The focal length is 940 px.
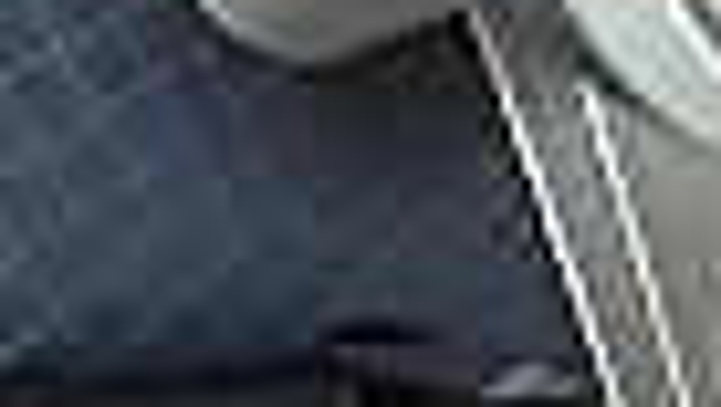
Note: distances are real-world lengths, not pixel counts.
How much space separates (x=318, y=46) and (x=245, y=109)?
0.083m

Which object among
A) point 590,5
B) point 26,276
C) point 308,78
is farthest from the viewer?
point 308,78

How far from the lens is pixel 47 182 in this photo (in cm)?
70.4

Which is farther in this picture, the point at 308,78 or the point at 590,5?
the point at 308,78

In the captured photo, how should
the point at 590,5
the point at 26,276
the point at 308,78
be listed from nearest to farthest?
the point at 590,5 < the point at 26,276 < the point at 308,78

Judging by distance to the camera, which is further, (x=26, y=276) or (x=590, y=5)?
(x=26, y=276)

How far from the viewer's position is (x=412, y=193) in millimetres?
936

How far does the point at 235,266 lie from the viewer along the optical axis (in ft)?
2.636

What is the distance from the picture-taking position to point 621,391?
1138 millimetres

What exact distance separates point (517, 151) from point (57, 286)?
528 mm

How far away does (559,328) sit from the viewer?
1096 millimetres

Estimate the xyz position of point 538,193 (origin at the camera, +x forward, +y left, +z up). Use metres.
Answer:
(1.067, -0.205, 0.012)

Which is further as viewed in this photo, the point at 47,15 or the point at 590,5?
the point at 47,15

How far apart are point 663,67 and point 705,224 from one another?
50.5cm

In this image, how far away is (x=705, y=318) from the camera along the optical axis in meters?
0.988

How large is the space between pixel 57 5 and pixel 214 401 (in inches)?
13.05

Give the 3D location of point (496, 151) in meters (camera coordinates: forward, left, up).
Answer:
(1.019, -0.149, 0.057)

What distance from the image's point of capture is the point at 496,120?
3.343 feet

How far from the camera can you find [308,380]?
0.594 metres

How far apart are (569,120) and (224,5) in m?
0.403

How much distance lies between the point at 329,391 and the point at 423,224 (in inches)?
15.03

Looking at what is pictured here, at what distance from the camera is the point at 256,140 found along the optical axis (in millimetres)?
818

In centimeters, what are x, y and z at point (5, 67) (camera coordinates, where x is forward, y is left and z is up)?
(69.0, 23.6, 9.0)
